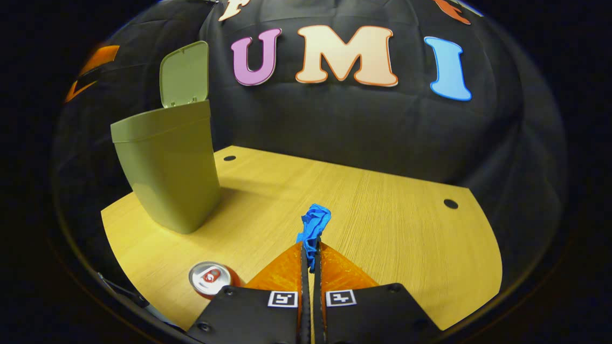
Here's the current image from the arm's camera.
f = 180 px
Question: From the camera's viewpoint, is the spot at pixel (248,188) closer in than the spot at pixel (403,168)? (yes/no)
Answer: Yes

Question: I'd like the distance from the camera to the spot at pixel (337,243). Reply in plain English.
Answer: Somewhere near 30.5 cm.

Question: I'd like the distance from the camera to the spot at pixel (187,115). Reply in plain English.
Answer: It's 25.4 cm away.

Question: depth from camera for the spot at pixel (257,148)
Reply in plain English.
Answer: The camera is 76.5 cm from the spot at pixel (257,148).

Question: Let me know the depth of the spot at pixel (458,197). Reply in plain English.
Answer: 42.0 cm, roughly.

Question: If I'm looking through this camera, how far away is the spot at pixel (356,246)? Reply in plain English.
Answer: The depth is 29.6 cm.

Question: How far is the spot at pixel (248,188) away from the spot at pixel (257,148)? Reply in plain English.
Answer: roughly 34.6 cm

